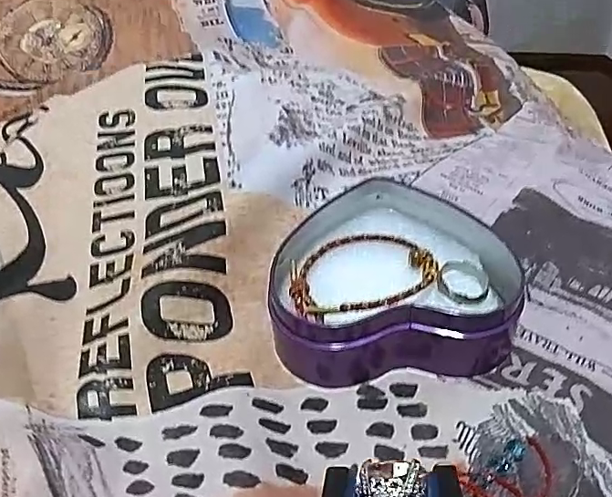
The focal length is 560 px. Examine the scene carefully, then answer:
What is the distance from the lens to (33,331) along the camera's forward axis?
8.44 inches

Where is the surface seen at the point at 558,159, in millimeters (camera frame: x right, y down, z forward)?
(163, -64, 342)

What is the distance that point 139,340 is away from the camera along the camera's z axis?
8.43 inches

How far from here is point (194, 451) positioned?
0.178 metres

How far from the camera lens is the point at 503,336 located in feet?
0.668

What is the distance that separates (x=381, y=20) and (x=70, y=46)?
348mm

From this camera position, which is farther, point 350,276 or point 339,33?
point 339,33

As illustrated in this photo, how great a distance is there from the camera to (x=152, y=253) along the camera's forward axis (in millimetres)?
251

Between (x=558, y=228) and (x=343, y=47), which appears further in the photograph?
(x=343, y=47)

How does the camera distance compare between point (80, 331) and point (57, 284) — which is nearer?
point (80, 331)

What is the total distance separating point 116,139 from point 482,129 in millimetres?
252

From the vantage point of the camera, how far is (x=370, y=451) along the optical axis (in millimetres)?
188

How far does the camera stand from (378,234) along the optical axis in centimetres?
24.9

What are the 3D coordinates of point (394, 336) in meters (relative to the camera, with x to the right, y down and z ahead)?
(0.033, 0.032, 0.204)

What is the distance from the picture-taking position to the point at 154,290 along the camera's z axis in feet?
0.755

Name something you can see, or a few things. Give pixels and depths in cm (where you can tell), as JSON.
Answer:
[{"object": "purple heart-shaped tin", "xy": [394, 346], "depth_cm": 20.7}, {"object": "beaded bracelet", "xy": [367, 277]}, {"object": "plain ring", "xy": [464, 284]}]

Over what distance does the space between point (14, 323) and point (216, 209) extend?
0.351ft

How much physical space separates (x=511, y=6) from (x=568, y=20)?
0.985 ft
